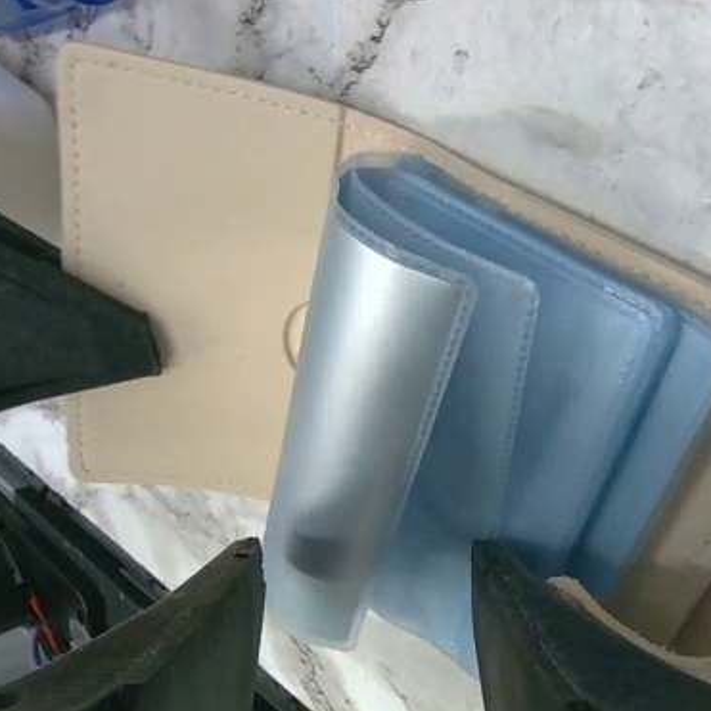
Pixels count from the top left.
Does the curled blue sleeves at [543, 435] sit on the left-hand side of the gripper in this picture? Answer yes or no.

no

